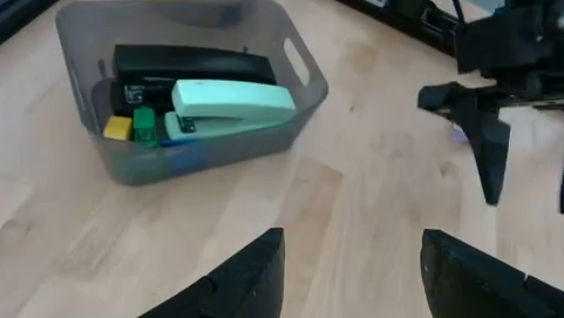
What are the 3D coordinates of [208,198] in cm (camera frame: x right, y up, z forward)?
(-6.4, -3.6, 34.2)

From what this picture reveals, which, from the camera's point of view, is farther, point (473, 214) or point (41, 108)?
point (473, 214)

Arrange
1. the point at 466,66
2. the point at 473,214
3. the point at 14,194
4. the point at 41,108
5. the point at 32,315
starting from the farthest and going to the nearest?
the point at 473,214, the point at 41,108, the point at 14,194, the point at 32,315, the point at 466,66

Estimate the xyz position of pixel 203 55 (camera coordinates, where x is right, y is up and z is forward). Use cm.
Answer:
(-7.0, 9.3, 35.4)

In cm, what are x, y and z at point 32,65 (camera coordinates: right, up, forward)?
(-22.9, 8.6, 37.2)

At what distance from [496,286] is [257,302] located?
1.79 inches

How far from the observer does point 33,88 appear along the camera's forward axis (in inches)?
14.15

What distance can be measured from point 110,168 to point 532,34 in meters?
0.311

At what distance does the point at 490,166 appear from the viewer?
279mm

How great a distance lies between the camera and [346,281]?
330 mm

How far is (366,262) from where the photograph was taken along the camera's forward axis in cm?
34.5

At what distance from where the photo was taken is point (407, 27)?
0.543 m

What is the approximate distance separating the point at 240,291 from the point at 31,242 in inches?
11.29

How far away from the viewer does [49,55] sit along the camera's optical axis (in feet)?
1.254

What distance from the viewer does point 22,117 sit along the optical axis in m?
0.342

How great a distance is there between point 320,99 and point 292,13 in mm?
225

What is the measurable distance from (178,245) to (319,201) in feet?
0.443

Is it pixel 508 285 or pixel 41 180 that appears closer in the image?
pixel 508 285

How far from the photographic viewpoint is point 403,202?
15.39 inches

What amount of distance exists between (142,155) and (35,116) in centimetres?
12.9

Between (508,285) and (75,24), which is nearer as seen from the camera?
(508,285)

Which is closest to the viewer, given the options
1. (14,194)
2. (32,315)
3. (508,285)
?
(508,285)

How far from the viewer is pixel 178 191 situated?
339 millimetres
